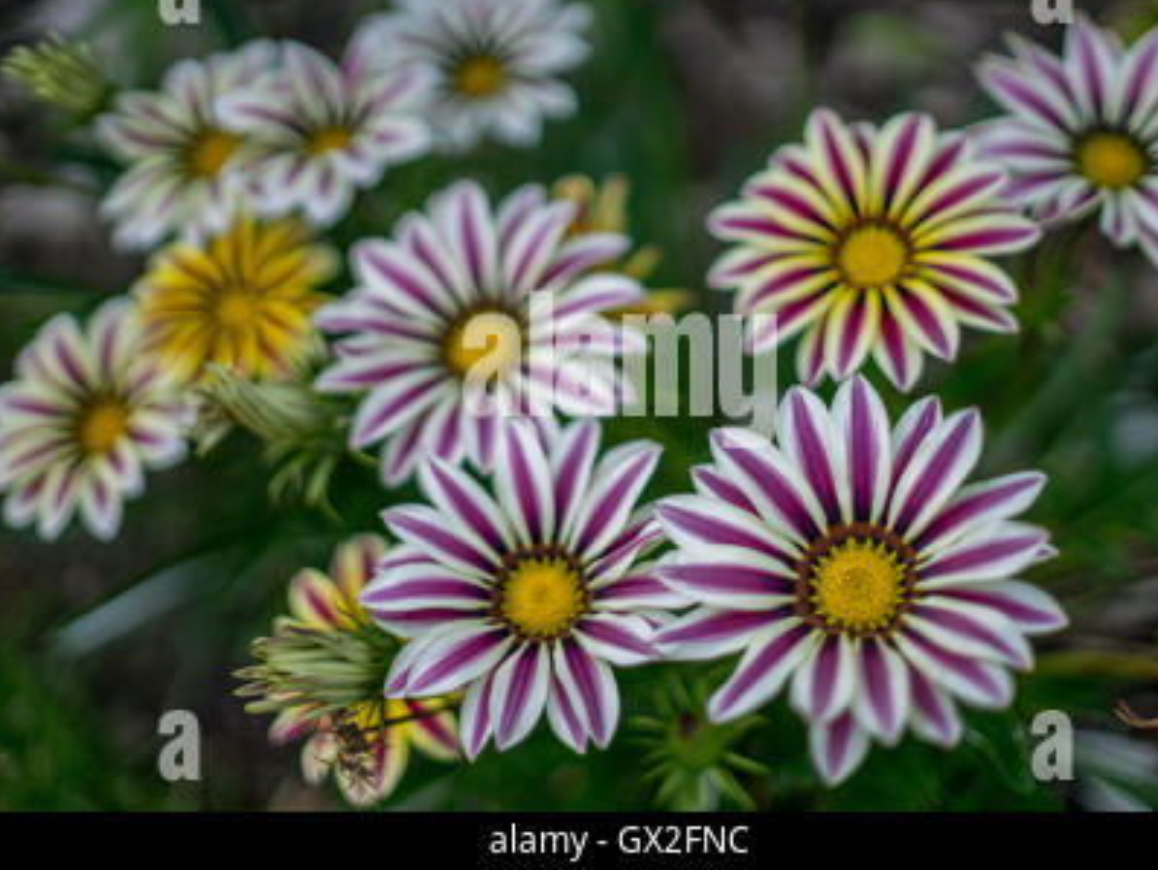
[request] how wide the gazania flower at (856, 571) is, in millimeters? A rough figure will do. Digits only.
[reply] 73
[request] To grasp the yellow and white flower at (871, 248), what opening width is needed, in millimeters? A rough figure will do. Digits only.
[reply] 67
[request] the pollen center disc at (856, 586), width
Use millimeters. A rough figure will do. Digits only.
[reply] 18
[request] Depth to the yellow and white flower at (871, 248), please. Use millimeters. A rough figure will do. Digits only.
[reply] 404
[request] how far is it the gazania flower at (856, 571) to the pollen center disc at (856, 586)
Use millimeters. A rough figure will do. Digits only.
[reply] 3
